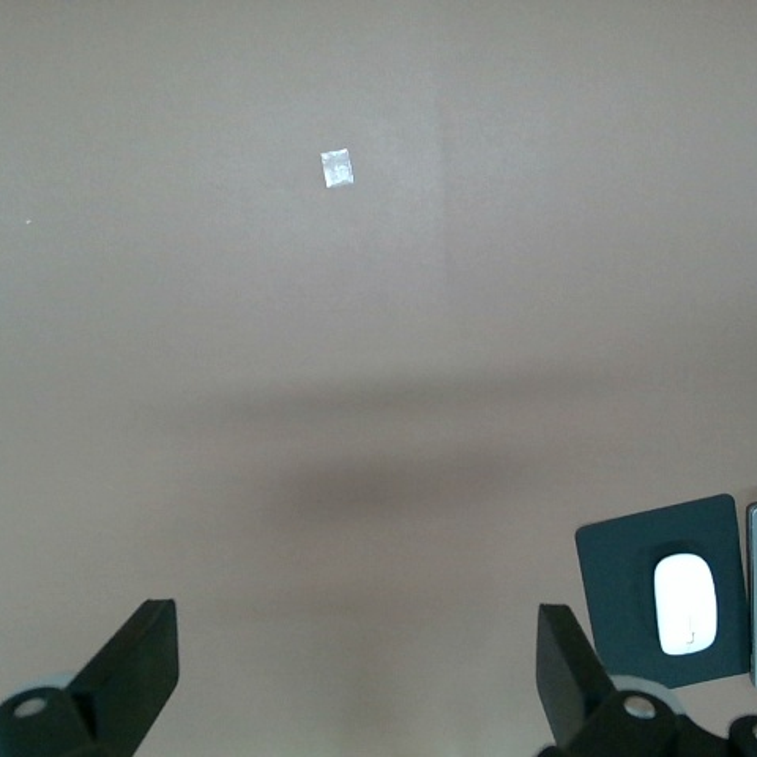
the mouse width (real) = 0.060m
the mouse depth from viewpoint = 0.608m
